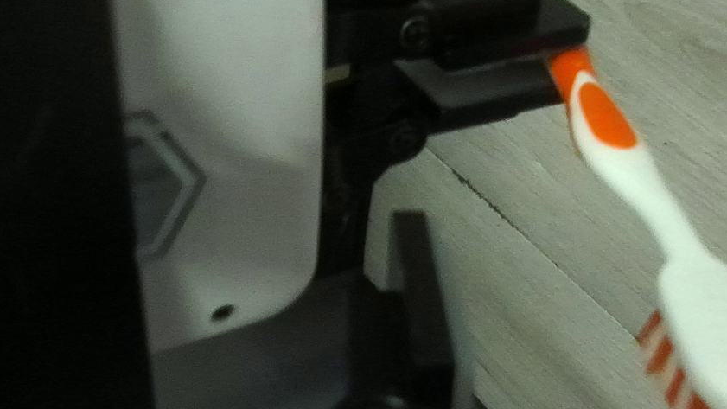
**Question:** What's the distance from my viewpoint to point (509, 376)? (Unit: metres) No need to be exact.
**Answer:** roughly 0.63 metres

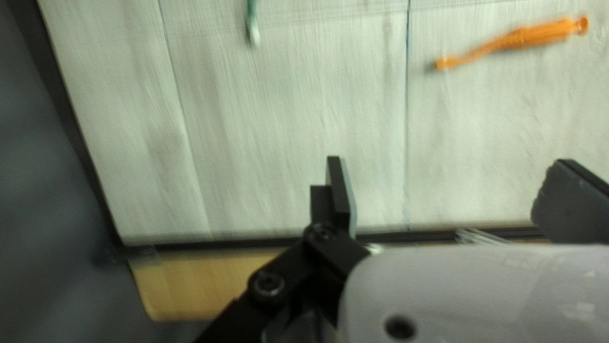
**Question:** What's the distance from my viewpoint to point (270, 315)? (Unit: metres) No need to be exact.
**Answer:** roughly 0.09 metres

